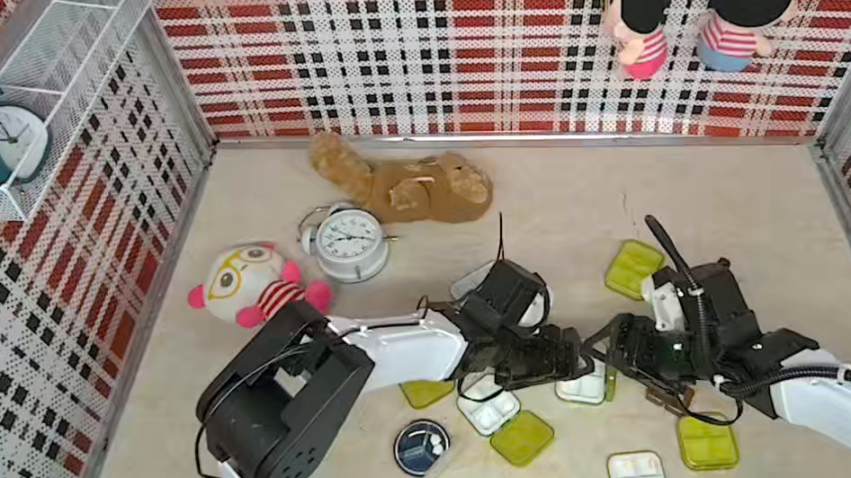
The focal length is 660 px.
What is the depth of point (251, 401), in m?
0.506
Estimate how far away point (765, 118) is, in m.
1.251
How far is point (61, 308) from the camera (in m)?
0.871
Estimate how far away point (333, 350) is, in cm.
54.5
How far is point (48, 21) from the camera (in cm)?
77.5
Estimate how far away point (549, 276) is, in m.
1.054
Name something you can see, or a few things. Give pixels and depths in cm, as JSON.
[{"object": "round dark blue tin", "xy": [422, 447], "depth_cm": 86.8}, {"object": "doll with pink striped shirt", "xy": [638, 1], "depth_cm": 97.1}, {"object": "silver alarm clock", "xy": [348, 243], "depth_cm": 104.7}, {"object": "teal alarm clock", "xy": [13, 141], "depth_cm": 66.0}, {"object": "brown plush bear", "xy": [448, 189], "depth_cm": 103.9}, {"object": "white wire shelf basket", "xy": [60, 67], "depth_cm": 81.0}]
